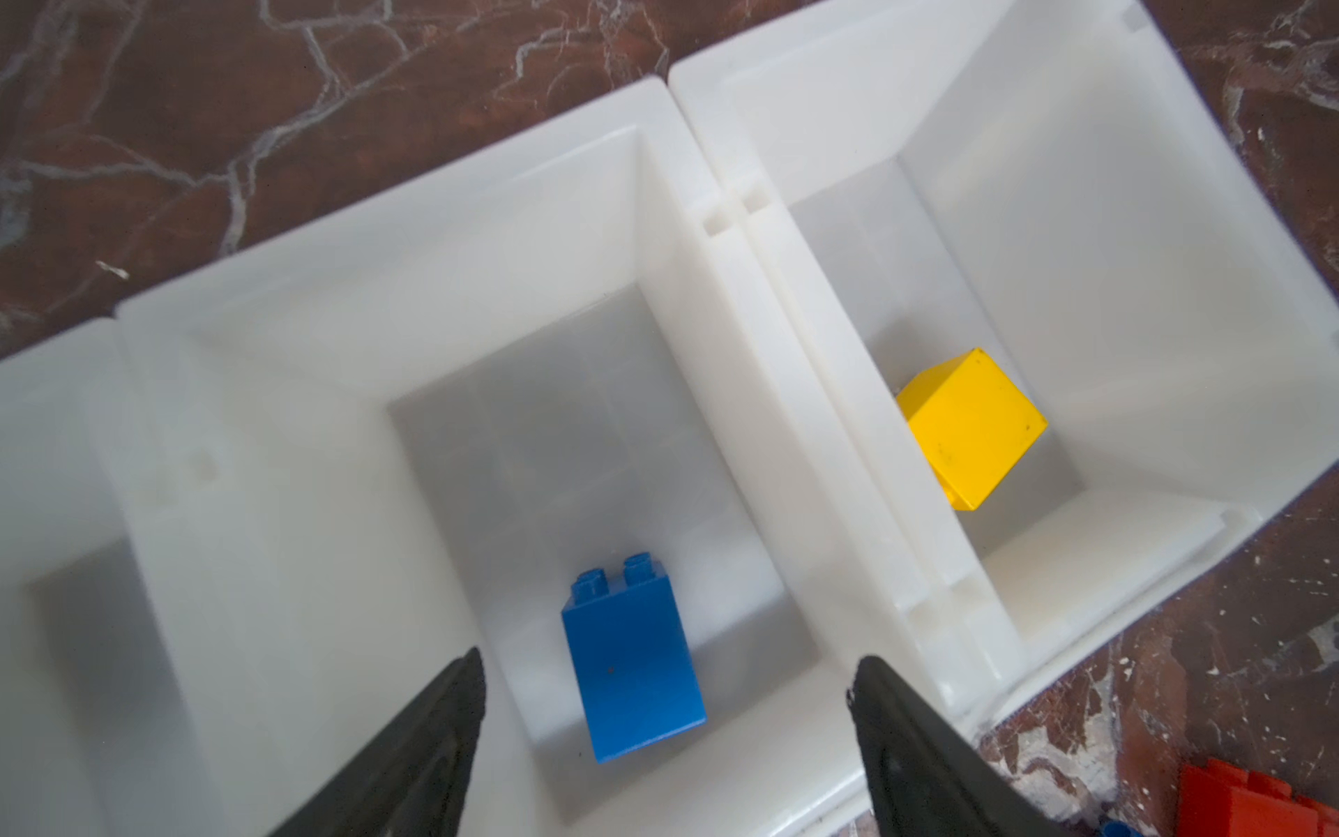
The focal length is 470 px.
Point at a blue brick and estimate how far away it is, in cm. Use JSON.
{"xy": [628, 672], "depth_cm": 12.9}
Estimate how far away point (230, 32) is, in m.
0.18
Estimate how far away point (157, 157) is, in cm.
17.6
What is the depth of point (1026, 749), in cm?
16.7
